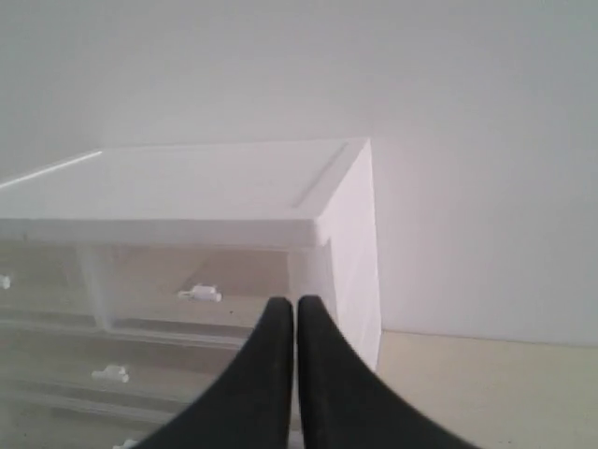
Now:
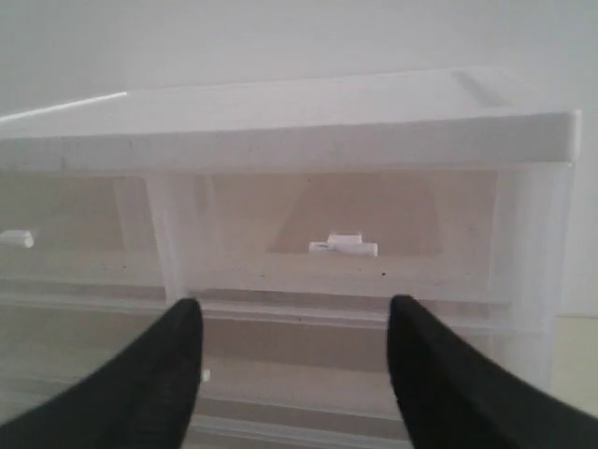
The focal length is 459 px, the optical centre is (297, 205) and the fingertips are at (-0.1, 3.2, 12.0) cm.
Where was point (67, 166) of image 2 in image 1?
[27, 238]
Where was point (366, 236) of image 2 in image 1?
[219, 286]
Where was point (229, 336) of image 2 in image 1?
[141, 351]
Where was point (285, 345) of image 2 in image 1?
[176, 359]
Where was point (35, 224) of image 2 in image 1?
[12, 270]
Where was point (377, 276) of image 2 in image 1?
[227, 313]
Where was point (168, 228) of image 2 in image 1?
[94, 278]
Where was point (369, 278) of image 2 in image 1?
[222, 314]
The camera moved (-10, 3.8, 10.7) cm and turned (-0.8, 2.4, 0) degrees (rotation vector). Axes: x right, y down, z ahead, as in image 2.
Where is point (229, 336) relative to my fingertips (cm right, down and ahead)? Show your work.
Same point in image 1: (141, 351)
Lens distortion: small
Corrected for the turn = (141, 351) rotated by (0.8, -2.4, 0) degrees = (120, 346)
Shift in x = 120 − 229 = -109 px
Pixels from centre = 120 − 297 = -177 px
Depth = (focal length × move right − pixels from centre × move ahead) ÷ shift = (459 × (-10) − (-177) × 10.7) ÷ (-109) = (-4590 − (-1893.9)) ÷ (-109) = -2696.1 ÷ (-109) = 24.7 cm
Right of the camera = (x − centre x) × depth ÷ focal length = (229 − 297) × 24.7 ÷ 459 = -3.7 cm
Down from the camera = (y − centre y) × depth ÷ focal length = (336 − 205) × 24.7 ÷ 459 = 7.0 cm
Offset = (right, down, depth) − fingertips = (-3.7, 7.0, 24.7) − (-0.1, 3.2, 12.0) = (-3.6, 3.8, 12.7) cm
Is that point where the fingertips would close? no
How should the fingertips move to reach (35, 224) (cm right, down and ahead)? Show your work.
Same point in image 1: (12, 270)
Lens distortion: small
Corrected for the turn = (12, 270) rotated by (0.8, -2.4, 0) degrees = (-15, 265)
Shift in x = -15 − 35 = -50 px
Pixels from centre = -15 − 297 = -312 px
Depth = (focal length × move right − pixels from centre × move ahead) ÷ shift = (459 × (-10) − (-312) × 10.7) ÷ (-50) = (-4590 − (-3338.4)) ÷ (-50) = -1251.6 ÷ (-50) = 25.0 cm
Right of the camera ≈ -14.1 cm
Down from the camera ≈ 1.1 cm
Offset = (right, down, depth) − fingertips = (-14.1, 1.1, 25.0) − (-0.1, 3.2, 12.0) = (-14.0, -2.1, 13.0) cm
Is that point where the fingertips would close? no
